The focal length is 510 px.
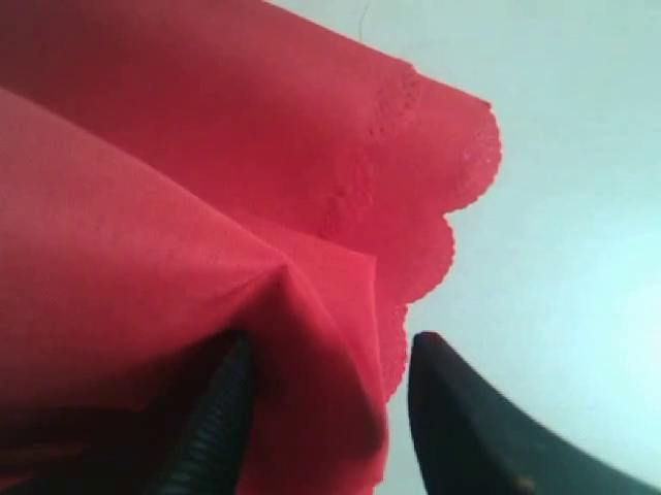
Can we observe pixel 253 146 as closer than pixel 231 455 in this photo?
No

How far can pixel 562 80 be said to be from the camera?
0.195 m

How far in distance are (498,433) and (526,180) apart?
12.8 centimetres

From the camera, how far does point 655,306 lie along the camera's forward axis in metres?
0.193

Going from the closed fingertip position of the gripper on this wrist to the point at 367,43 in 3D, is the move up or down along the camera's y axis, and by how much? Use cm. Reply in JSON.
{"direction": "up", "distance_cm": 9.5}

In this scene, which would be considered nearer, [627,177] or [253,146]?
[253,146]

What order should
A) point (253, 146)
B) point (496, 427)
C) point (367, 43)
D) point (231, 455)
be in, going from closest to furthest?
point (496, 427) < point (231, 455) < point (253, 146) < point (367, 43)

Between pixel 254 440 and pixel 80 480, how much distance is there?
0.065 m

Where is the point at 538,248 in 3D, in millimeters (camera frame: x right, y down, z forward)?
(76, 7, 184)

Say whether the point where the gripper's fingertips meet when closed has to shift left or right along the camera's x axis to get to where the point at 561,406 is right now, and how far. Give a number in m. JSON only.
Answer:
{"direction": "right", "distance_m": 0.080}

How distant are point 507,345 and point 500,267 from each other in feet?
0.089

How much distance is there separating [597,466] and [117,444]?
65 mm

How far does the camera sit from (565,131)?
192 mm

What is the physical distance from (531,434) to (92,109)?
0.119m

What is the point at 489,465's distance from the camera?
0.225ft

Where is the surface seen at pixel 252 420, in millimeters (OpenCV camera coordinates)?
(-17, 45, 118)

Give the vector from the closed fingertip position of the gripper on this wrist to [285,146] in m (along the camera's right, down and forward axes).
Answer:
(-0.013, -0.056, 0.022)

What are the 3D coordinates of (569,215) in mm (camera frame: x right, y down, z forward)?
(89, -5, 189)

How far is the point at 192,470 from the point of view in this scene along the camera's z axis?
72 mm

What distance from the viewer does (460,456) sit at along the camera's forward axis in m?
0.083

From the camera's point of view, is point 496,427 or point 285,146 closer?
point 496,427

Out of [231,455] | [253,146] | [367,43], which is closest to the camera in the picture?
[231,455]

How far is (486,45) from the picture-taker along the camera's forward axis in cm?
18.7

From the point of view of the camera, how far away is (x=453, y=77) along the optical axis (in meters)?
0.180

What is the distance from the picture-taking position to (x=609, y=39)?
0.663 feet

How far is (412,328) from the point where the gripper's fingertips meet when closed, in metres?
0.054
